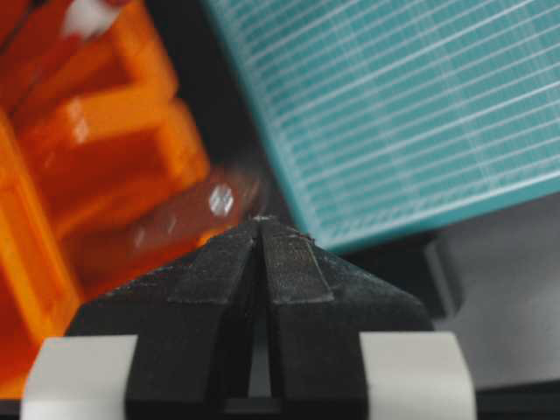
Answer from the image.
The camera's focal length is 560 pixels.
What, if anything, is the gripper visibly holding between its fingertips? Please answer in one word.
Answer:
Nothing
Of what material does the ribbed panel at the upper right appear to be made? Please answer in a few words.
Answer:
Apparently moulded plastic
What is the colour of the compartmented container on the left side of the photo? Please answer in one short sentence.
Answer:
The container is orange.
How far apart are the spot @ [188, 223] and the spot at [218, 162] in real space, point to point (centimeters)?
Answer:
20.6 cm
